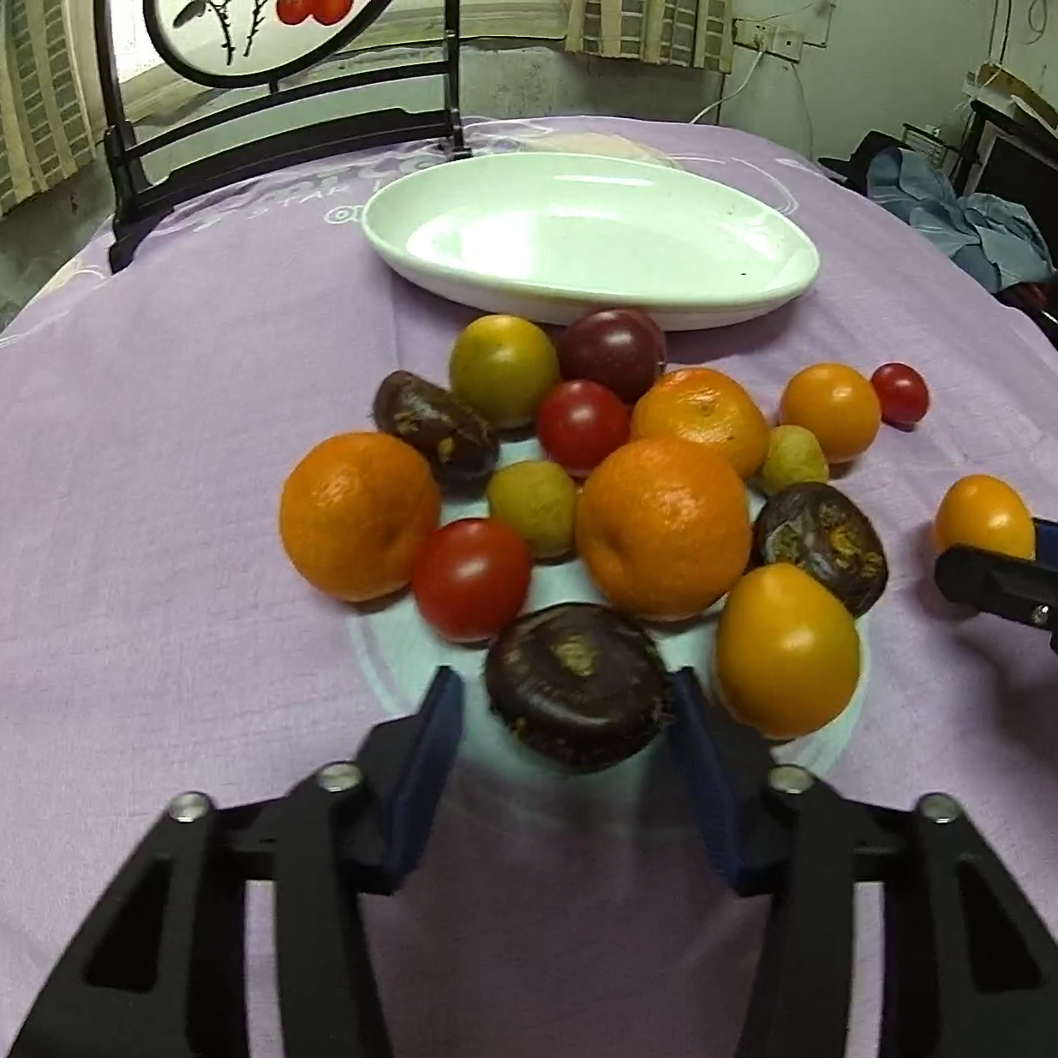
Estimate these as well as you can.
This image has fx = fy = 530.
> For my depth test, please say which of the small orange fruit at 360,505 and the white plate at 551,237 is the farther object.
white plate
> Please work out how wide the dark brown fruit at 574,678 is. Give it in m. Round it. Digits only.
0.04
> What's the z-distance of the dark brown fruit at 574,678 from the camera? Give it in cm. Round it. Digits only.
11
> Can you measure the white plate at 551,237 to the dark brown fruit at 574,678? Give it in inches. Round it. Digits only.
10
